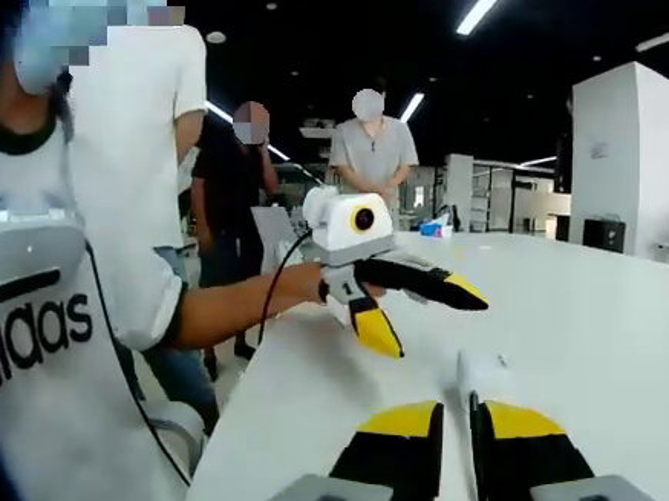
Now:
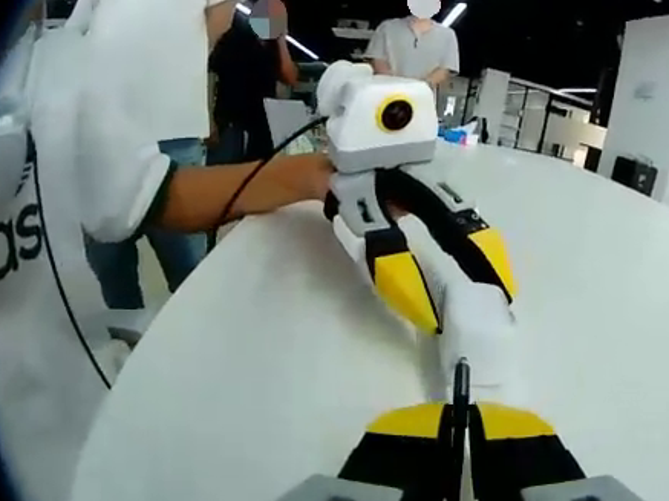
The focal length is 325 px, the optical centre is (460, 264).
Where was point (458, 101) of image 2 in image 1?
[426, 191]
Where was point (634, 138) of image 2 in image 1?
[598, 198]
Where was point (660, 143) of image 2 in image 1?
[623, 197]
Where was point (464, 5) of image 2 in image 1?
[421, 95]
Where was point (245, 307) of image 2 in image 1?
[304, 379]
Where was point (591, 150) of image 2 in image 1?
[560, 218]
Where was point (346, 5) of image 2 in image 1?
[312, 106]
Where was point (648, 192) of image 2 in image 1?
[618, 247]
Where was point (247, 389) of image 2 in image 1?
[325, 428]
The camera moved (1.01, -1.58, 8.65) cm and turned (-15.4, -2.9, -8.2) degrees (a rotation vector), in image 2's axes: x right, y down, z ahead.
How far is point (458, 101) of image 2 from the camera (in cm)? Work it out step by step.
Match in image 1: (426, 191)
Lens distortion: too large to triangulate
Depth by eye ≈ 623.7 cm
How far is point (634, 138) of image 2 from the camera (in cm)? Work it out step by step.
Match in image 1: (598, 198)
Lens distortion: too large to triangulate
Depth by eye ≈ 267.1 cm
